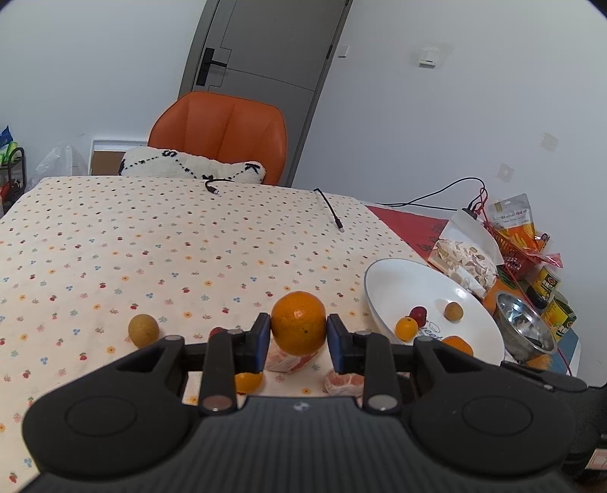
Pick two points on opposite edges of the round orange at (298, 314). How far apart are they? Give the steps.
Physical span ~ 3.6 cm
Edges: (298, 291), (298, 355)
Apparent span = 355 - 291 = 64 px
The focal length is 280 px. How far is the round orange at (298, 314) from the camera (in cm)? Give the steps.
Depth = focal length * physical span / apparent span = 280 * 3.6 / 64 = 15.8 cm
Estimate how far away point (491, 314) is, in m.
0.426
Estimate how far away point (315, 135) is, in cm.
172.8
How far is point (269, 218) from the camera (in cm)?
46.5
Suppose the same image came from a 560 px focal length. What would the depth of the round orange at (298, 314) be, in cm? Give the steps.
Depth = focal length * physical span / apparent span = 560 * 3.6 / 64 = 31.5 cm
